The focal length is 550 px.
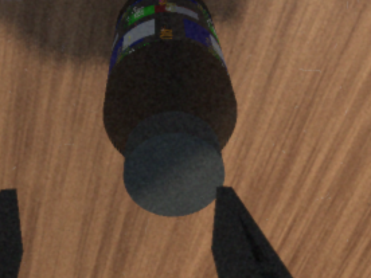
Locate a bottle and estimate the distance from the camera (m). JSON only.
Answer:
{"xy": [169, 101], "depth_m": 0.171}

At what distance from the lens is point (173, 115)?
6.46 inches

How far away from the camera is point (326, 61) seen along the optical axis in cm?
28.1

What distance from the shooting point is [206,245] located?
13.34 inches

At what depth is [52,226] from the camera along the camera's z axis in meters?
0.325
